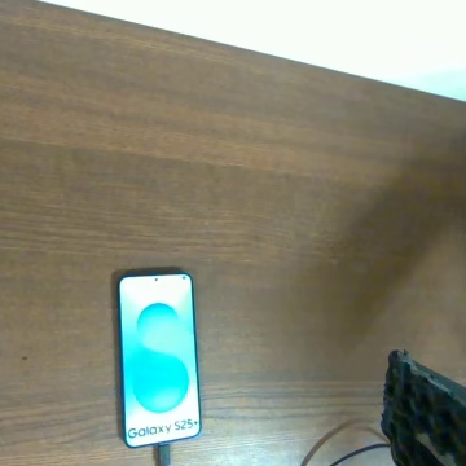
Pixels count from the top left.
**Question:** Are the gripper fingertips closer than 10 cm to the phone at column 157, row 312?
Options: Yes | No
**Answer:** No

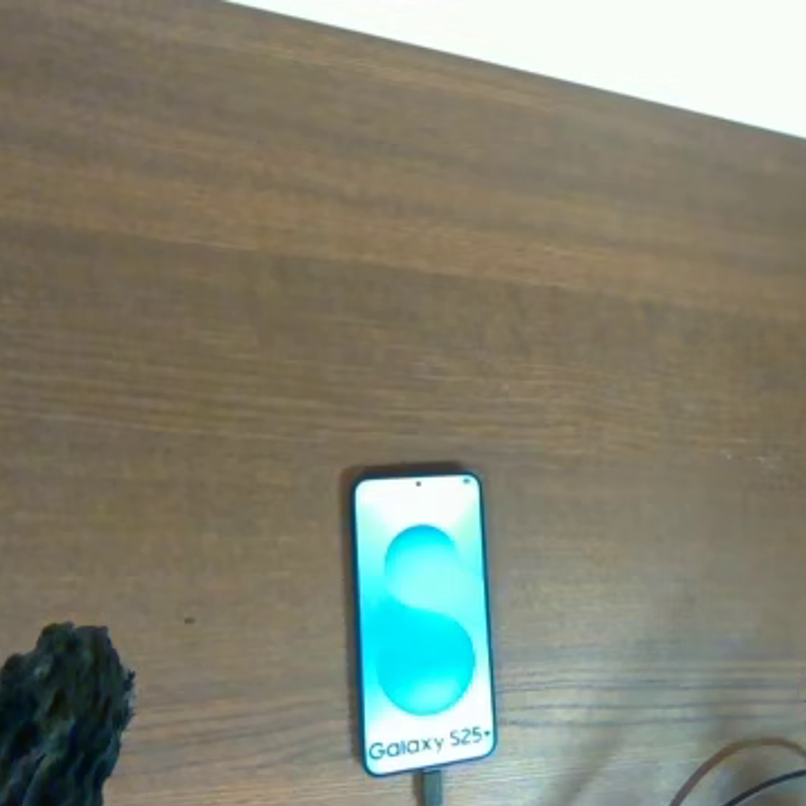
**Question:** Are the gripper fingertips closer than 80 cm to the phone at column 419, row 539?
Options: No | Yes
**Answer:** Yes

